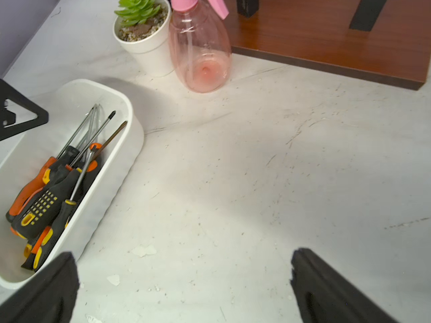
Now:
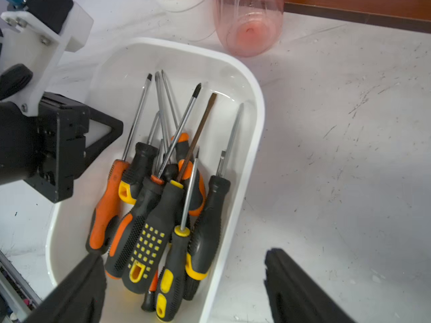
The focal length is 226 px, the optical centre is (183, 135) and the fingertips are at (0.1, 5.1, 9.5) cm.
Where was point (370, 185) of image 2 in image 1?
[303, 208]
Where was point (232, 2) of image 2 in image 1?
[186, 47]
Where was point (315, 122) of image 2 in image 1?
[259, 152]
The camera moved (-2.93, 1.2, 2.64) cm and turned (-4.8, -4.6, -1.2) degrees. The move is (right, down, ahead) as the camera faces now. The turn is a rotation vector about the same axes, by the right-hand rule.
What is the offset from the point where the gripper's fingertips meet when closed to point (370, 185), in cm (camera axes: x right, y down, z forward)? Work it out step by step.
In image 1: (303, 208)
Lens distortion: small
With the camera's turn undone = (303, 208) rotated by (4.8, 4.6, 1.2) degrees = (323, 193)
Parallax in x = 323 − 370 = -47 px
Pixels from centre = 323 − 183 = 140 px
Depth = (focal length × move right − pixels from centre × move ahead) / parallax = (226 × (-2.93) − 140 × 2.64) / (-47) = (-662.18 − 369.6) / (-47) = -1031.78 / (-47) = 22.0 cm
Right of the camera ≈ 18.3 cm
Down from the camera ≈ 4.6 cm
Offset = (right, down, depth) − fingertips = (18.3, 4.6, 22.0) − (0.1, 5.1, 9.5) = (18.2, -0.5, 12.5) cm
Would closing now pinch that exact spot? no
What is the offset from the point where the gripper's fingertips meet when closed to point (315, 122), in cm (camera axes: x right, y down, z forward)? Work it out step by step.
In image 1: (259, 152)
Lens distortion: small
With the camera's turn undone = (259, 152) rotated by (4.8, 4.6, 1.2) degrees = (279, 135)
Parallax in x = 279 − 315 = -36 px
Pixels from centre = 279 − 183 = 96 px
Depth = (focal length × move right − pixels from centre × move ahead) / parallax = (226 × (-2.93) − 96 × 2.64) / (-36) = (-662.18 − 253.44) / (-36) = -915.62 / (-36) = 25.4 cm
Right of the camera = (x − centre x) × depth / focal length = (315 − 183) × 25.4 / 226 = 14.8 cm
Down from the camera = (y − centre y) × depth / focal length = (122 − 135) × 25.4 / 226 = -1.5 cm
Offset = (right, down, depth) − fingertips = (14.8, -1.5, 25.4) − (0.1, 5.1, 9.5) = (14.7, -6.6, 15.9) cm
Would closing now pinch that exact spot? no
